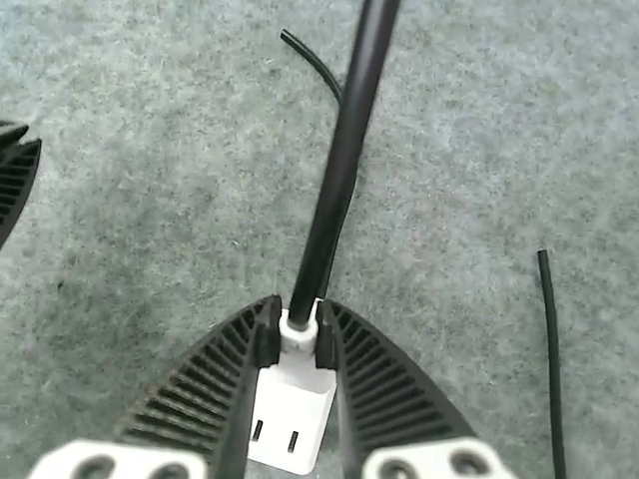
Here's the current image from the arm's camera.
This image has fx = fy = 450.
From the viewpoint of this photo, pixel (x=192, y=416) is 0.08 meters away.
From the viewpoint of this photo, the small white plastic plug block at (x=291, y=404) is 0.16 meters away.
From the viewpoint of this photo, pixel (x=73, y=291) is 0.19 meters away.
